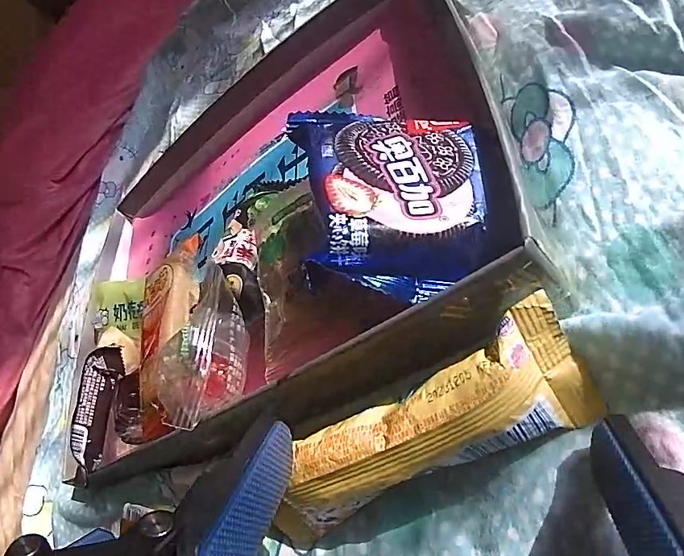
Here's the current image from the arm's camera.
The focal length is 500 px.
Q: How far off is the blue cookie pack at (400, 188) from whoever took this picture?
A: 130 millimeters
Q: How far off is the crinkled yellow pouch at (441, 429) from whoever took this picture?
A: 118 millimeters
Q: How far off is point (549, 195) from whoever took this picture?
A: 149 millimeters
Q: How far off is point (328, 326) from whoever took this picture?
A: 146 millimeters
